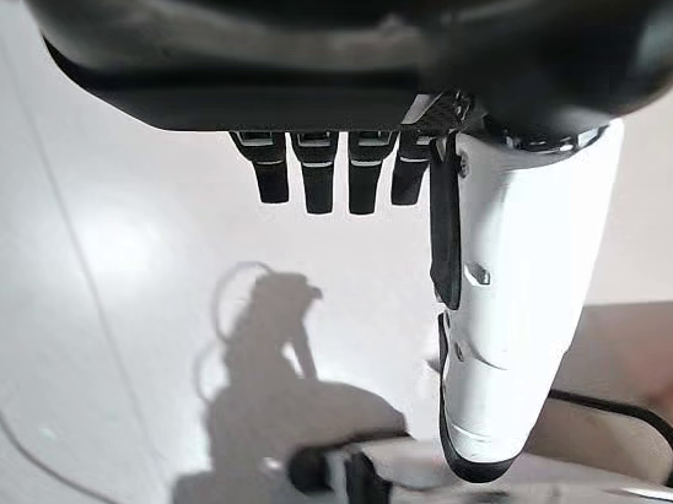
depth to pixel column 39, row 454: 51.7cm.
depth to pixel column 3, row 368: 53.4cm.
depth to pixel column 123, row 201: 60.8cm.
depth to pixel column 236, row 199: 63.3cm.
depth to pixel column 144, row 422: 54.0cm.
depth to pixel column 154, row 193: 61.8cm.
